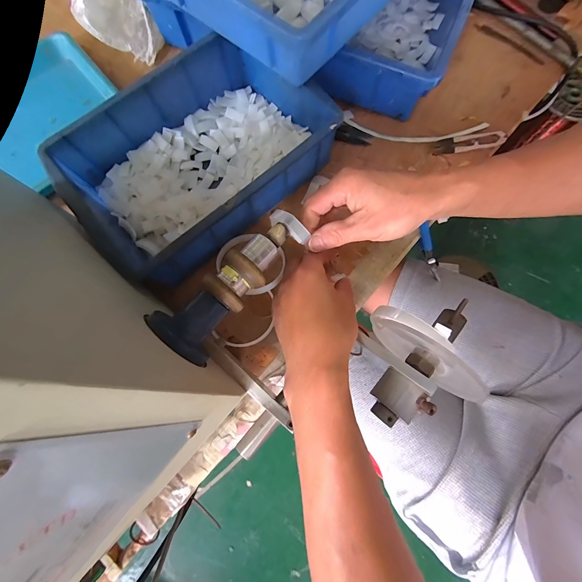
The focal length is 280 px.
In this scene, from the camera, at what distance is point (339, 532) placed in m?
0.176

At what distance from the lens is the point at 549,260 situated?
106.3 cm

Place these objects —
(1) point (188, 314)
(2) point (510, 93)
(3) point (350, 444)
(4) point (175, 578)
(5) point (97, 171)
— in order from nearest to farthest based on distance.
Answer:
1. (3) point (350, 444)
2. (1) point (188, 314)
3. (5) point (97, 171)
4. (2) point (510, 93)
5. (4) point (175, 578)

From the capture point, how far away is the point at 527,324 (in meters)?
0.346

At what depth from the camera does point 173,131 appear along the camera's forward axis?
37.5cm

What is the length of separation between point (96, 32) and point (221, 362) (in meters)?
0.513

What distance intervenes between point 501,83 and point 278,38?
1.193 ft

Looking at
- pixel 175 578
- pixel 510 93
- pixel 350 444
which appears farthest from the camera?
pixel 175 578

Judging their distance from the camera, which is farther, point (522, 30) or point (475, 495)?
point (522, 30)

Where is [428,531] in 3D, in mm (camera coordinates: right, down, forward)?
(171, 299, 344)

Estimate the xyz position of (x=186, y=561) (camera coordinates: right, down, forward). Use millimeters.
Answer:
(-328, 851, 868)

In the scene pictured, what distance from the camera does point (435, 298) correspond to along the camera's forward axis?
385 millimetres

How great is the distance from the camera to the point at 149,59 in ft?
1.414

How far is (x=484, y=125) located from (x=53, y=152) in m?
0.552

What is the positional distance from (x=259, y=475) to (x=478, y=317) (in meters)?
0.912

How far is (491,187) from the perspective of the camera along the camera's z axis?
0.757 ft

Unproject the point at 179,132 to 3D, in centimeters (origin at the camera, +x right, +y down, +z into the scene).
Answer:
(-15.2, -21.6, 37.6)

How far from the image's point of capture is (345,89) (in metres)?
0.387

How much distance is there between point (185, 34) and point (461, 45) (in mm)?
421

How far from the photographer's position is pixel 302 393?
208mm

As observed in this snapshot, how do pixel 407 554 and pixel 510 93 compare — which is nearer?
pixel 407 554

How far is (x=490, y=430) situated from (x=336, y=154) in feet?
1.345
